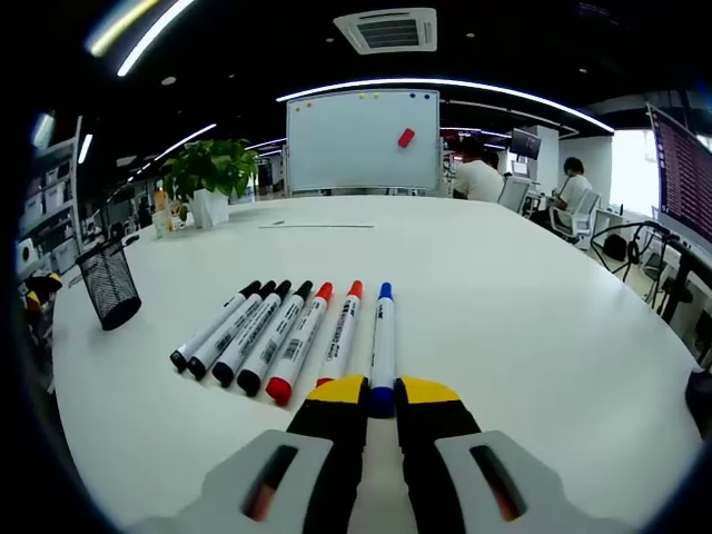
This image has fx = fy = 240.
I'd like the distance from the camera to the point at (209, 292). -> The point at (209, 292) sits about 23.3 cm away.
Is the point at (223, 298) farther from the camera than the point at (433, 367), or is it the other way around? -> I'd go with the point at (223, 298).
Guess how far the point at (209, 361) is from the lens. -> The depth is 12.8 cm.
